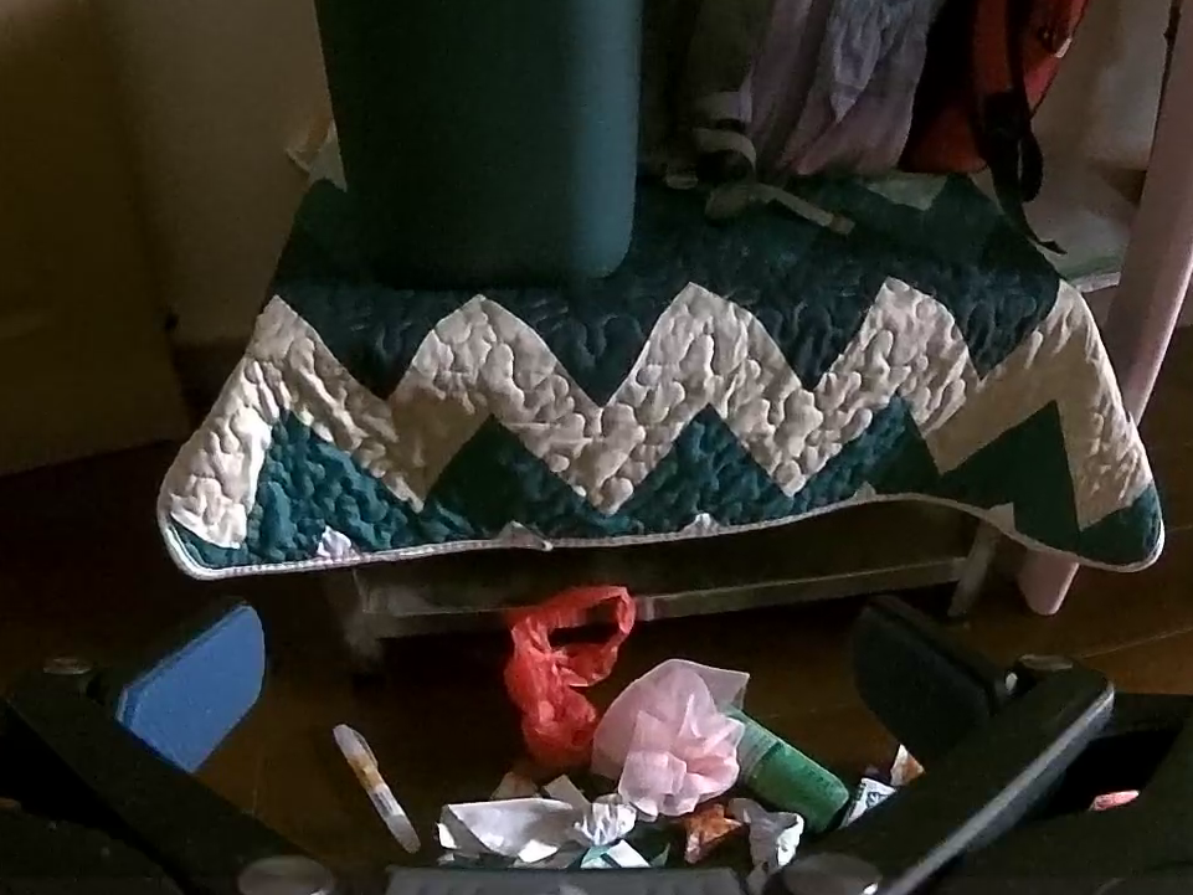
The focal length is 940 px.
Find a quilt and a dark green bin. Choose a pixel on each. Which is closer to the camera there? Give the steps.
Quilt: at (657, 375), depth ≈ 61.0 cm
Dark green bin: at (476, 52), depth ≈ 53.1 cm
Depths: 53.1 < 61.0
Closer: dark green bin
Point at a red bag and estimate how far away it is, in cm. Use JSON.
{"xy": [556, 661], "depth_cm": 78.2}
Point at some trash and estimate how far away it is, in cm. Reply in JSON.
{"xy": [633, 778], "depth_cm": 66.1}
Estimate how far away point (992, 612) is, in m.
0.855
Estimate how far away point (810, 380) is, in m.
0.627
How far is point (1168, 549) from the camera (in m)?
0.902
